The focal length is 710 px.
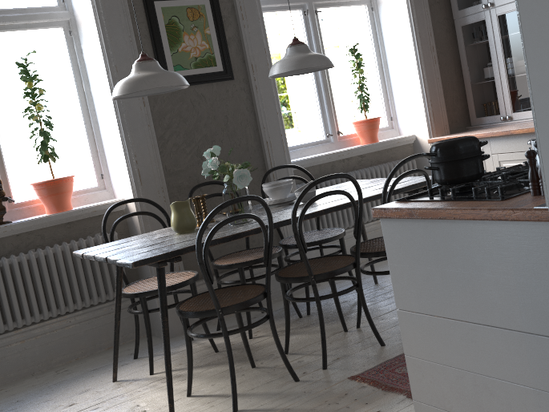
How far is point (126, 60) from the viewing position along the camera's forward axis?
445 cm

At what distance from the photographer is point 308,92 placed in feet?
32.3

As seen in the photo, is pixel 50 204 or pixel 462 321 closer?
pixel 462 321

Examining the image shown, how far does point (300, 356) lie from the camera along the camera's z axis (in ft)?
12.1

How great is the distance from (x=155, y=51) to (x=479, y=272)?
122 inches

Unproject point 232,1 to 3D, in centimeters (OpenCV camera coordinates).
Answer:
(-28, -139, 484)

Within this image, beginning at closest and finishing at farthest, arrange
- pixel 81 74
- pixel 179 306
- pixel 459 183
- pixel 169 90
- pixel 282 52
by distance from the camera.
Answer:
pixel 459 183 → pixel 179 306 → pixel 169 90 → pixel 81 74 → pixel 282 52

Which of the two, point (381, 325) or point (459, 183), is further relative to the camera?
point (381, 325)

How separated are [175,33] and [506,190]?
9.95ft

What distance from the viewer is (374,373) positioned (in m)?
3.20

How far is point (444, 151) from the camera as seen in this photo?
2265 millimetres

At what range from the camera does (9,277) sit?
14.0ft

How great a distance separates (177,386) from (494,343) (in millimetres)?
2013

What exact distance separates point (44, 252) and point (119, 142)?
787 millimetres

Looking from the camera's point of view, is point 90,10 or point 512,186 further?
point 90,10

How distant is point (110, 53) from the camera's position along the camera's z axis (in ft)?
14.4

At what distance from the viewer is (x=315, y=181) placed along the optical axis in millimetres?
3276

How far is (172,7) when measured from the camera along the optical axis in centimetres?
462

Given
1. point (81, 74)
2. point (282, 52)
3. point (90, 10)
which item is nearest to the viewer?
point (90, 10)

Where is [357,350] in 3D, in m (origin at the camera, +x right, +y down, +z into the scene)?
(0.42, 0.73, 3.58)

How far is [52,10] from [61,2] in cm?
8

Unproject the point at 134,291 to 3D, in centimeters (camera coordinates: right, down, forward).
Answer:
(-76, 46, 398)

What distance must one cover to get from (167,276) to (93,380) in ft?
2.23
